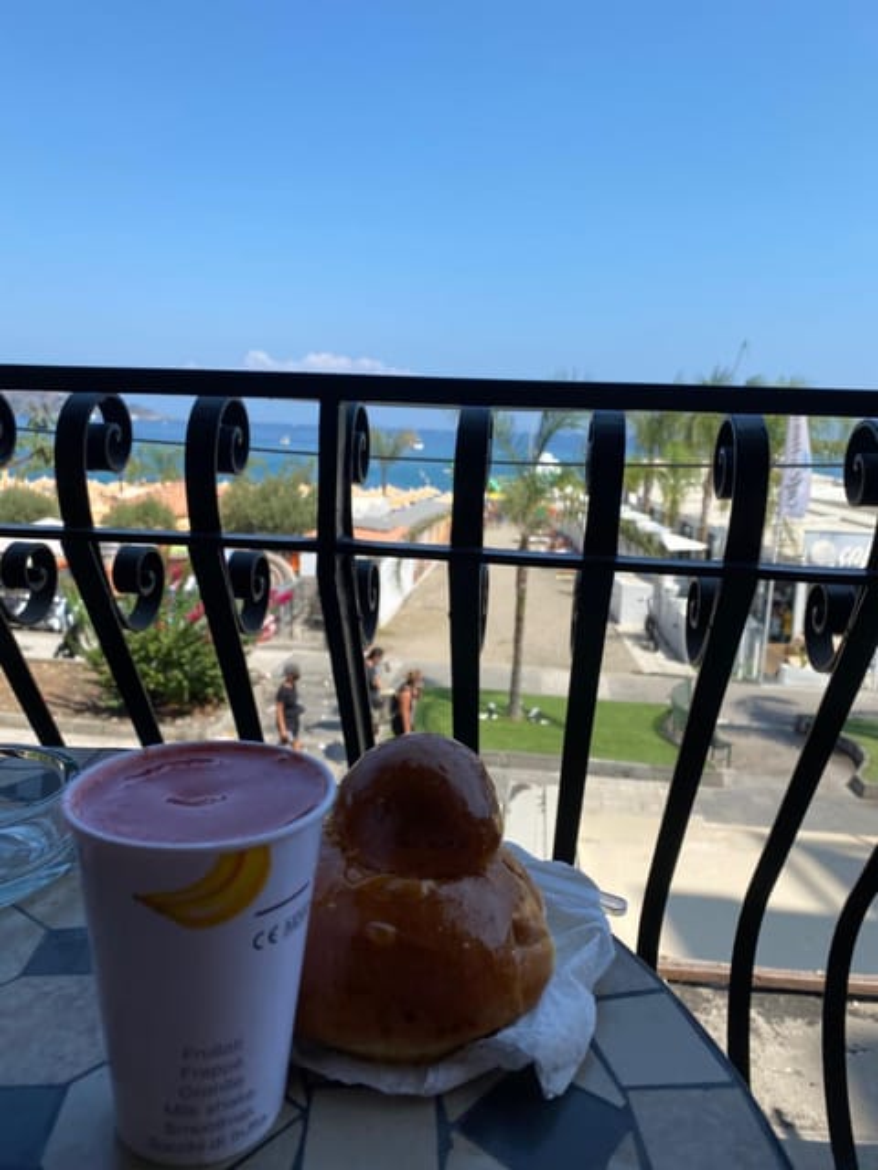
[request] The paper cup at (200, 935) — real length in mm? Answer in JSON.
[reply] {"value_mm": 119}
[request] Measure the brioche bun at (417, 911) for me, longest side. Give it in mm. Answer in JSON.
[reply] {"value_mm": 111}
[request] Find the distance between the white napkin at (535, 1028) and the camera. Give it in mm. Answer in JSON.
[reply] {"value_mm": 348}
